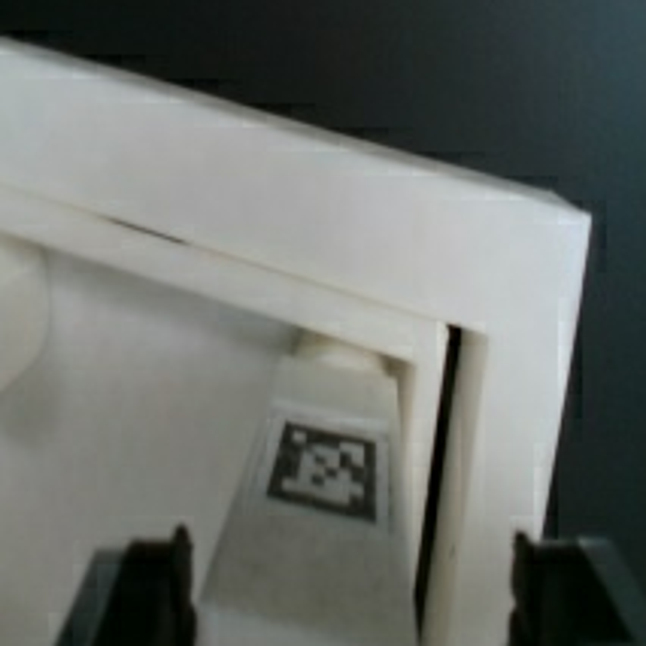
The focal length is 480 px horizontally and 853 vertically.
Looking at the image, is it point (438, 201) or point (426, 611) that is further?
point (426, 611)

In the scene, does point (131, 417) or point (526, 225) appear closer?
point (526, 225)

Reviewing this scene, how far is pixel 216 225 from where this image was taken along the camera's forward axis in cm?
12.4

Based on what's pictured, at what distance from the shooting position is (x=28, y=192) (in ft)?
0.420

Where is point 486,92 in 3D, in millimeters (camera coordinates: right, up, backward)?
(47, 37, -137)

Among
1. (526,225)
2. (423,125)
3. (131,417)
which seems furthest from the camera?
(131,417)

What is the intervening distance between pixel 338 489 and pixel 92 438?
11.8 cm

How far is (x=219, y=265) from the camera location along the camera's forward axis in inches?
4.95

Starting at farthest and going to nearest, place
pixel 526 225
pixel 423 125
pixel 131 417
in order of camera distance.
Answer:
pixel 131 417 > pixel 423 125 > pixel 526 225

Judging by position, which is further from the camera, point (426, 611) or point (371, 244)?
point (426, 611)

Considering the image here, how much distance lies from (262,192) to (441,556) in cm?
7.8

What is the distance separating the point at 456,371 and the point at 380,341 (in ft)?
0.085

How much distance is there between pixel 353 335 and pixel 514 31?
6.6 centimetres

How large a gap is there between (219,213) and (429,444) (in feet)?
0.210

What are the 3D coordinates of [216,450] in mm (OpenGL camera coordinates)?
(-36, -24, -161)

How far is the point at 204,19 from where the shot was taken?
142 millimetres

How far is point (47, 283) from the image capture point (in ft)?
0.511

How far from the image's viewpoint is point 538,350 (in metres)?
0.119

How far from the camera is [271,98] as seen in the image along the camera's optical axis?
0.469ft

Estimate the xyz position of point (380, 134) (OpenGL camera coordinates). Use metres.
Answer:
(0.017, 0.031, -0.142)

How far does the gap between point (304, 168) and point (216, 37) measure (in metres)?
0.044

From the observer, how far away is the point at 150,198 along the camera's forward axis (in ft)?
0.409

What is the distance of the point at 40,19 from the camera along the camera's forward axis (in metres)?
0.146
